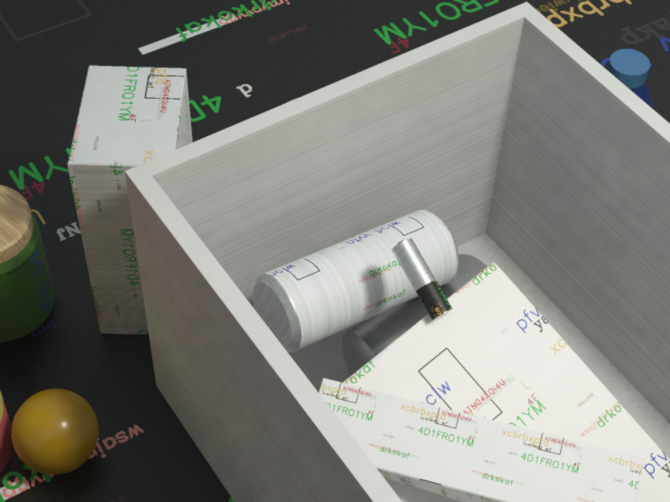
Input: How far is the can seen at (351, 280) from the ball seen at (54, 431)? No need to be exact. Reply in plain English.
Output: The distance is about 22 centimeters.
Input: Tell me how far into the scene the can seen at (351, 280) sits, measured from the camera. No need to be exact. Reply in plain English.
Output: About 78 centimeters.
Input: Quick check: how far is pixel (327, 346) from the battery seen at (421, 279)? No need to be exact. Reply in plain English.
Output: roughly 19 centimeters
